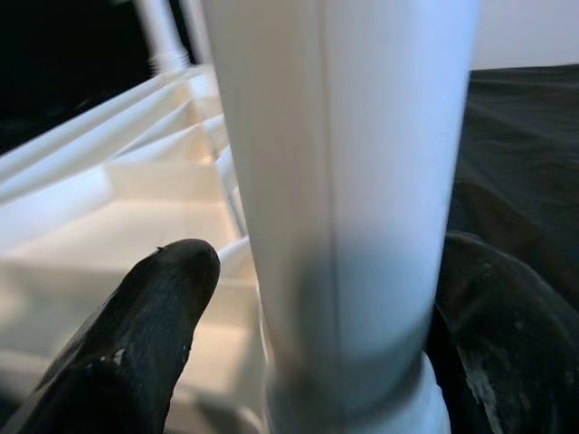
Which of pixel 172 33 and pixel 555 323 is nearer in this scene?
pixel 555 323

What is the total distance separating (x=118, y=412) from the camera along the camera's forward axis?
5.8 cm

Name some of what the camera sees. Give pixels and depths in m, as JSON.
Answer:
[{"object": "leg", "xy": [343, 181], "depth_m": 0.051}]

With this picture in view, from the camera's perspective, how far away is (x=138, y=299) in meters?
0.066

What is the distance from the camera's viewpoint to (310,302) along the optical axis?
0.061m

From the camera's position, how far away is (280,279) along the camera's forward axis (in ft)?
0.203

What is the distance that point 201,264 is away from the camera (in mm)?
87

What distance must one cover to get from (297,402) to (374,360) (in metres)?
0.022

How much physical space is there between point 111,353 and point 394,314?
0.150 feet

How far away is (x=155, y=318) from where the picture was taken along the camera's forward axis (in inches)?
2.59

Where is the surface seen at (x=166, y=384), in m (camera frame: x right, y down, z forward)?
(-0.022, 0.031, 0.065)

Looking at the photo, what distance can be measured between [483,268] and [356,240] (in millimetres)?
31

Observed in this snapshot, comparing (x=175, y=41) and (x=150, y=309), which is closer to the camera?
(x=150, y=309)

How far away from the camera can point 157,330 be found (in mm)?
65

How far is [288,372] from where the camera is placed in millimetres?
71

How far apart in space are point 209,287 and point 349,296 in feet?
0.139

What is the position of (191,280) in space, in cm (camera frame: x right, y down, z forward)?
(-2.1, 1.5, 8.0)
